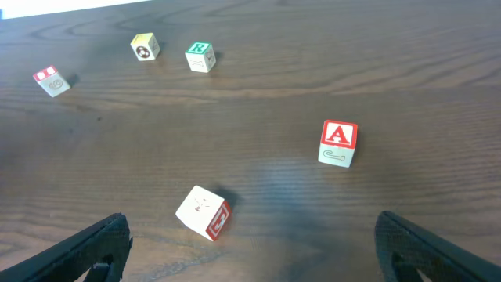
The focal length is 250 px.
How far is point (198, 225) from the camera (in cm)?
19.7
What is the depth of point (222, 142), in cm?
28.1
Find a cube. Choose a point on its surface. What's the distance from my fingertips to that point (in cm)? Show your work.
Where the fingertips would meet: pixel (247, 233), depth ≈ 9.5 cm
Cube: pixel (338, 142), depth ≈ 22.5 cm
Forward = object depth − fingertip depth = 22.5 − 9.5 = 13.0 cm
Right of the fingertips ≈ 8.0 cm
Down from the fingertips ≈ -3.3 cm
Total distance = √(forward² + right² + down²) = √(13.0² + 8.0² + (-3.3)²) = 15.6 cm
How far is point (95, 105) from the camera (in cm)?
35.4
